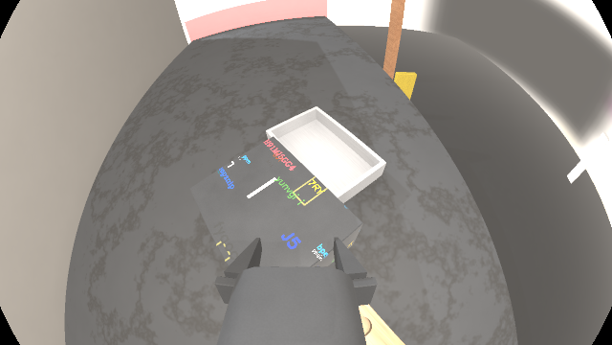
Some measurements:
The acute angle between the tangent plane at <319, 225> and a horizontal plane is 0 degrees.
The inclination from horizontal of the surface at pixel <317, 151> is 0 degrees.
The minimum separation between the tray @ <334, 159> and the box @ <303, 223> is 5mm.
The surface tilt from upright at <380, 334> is 90 degrees.
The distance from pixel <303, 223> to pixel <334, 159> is 132mm.
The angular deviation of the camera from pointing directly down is 36 degrees.
